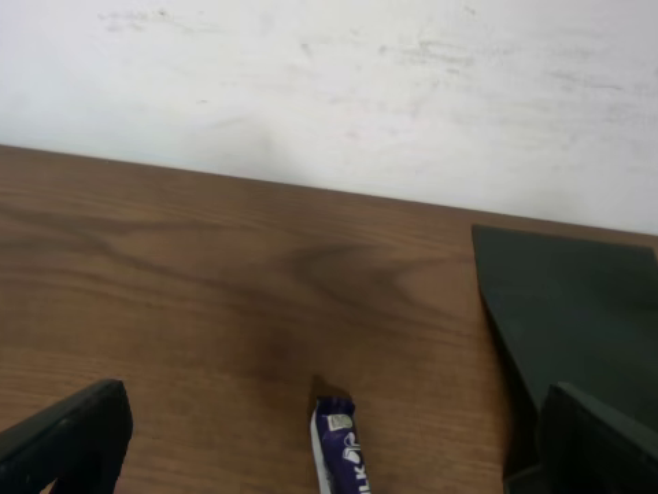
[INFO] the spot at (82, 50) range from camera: 410 mm
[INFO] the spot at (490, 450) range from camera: 337 mm
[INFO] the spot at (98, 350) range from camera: 351 mm
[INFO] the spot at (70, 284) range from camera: 381 mm
